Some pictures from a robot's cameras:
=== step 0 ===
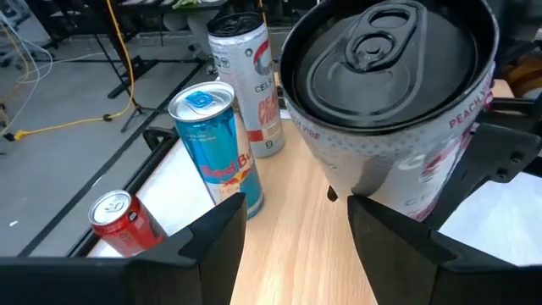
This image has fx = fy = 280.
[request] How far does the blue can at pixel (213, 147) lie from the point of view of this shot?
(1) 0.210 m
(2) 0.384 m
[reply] 1
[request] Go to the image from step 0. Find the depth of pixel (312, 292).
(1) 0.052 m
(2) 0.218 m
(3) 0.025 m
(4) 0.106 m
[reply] 2
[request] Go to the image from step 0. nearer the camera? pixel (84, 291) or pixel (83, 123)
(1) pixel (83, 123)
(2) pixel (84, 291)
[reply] 2
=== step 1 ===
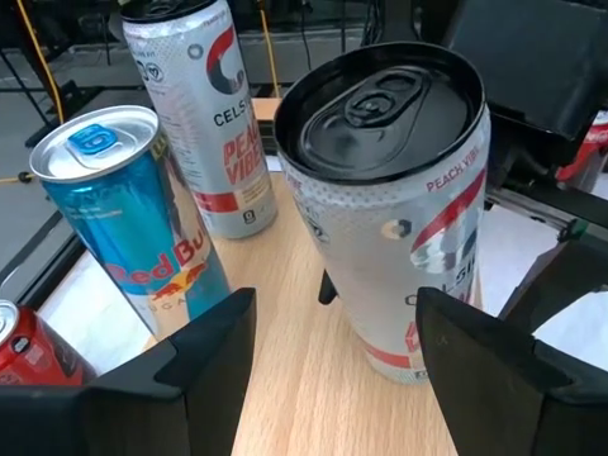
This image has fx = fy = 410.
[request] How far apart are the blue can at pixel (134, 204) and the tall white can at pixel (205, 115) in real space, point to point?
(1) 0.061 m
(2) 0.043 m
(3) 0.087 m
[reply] 3
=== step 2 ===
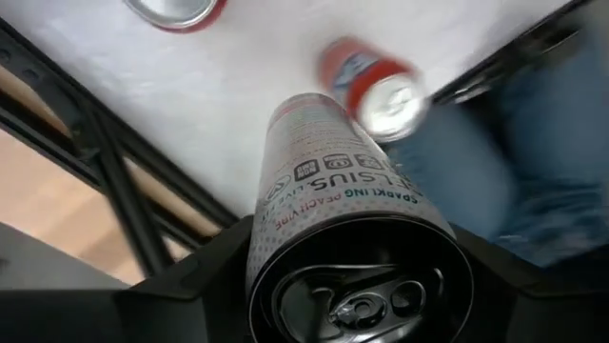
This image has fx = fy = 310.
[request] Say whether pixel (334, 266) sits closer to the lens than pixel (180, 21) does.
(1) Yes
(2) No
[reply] 1
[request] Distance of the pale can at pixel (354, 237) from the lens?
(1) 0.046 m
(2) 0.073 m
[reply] 2
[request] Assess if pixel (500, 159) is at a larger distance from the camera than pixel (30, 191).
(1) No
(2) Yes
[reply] 2
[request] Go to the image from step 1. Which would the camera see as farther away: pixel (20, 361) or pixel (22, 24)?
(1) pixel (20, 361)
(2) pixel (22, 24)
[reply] 2
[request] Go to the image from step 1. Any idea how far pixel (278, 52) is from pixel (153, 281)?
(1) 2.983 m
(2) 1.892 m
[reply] 1
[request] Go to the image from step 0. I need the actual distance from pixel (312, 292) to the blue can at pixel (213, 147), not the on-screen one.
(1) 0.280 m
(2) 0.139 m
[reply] 2
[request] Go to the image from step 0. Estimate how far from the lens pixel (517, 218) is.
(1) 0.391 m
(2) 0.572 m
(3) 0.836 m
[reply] 1
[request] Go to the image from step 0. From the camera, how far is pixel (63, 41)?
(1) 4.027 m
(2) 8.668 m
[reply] 1
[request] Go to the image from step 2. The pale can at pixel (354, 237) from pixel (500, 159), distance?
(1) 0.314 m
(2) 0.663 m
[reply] 2
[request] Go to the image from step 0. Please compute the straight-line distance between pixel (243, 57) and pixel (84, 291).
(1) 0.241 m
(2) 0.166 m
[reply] 1
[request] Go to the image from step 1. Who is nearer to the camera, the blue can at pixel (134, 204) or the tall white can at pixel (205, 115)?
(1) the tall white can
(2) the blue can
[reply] 2
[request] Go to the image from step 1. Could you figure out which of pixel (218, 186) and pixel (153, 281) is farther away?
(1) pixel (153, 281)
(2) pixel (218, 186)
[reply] 2
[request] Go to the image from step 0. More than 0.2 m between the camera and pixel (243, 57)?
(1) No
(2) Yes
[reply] 2
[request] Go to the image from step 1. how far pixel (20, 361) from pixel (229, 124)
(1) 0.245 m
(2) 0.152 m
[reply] 1
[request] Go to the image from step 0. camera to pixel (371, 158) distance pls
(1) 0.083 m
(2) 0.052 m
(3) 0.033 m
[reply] 1
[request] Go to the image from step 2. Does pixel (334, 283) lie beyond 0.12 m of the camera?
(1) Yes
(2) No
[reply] 2
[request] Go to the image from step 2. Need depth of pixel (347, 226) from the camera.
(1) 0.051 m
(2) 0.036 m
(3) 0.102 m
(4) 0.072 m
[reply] 4
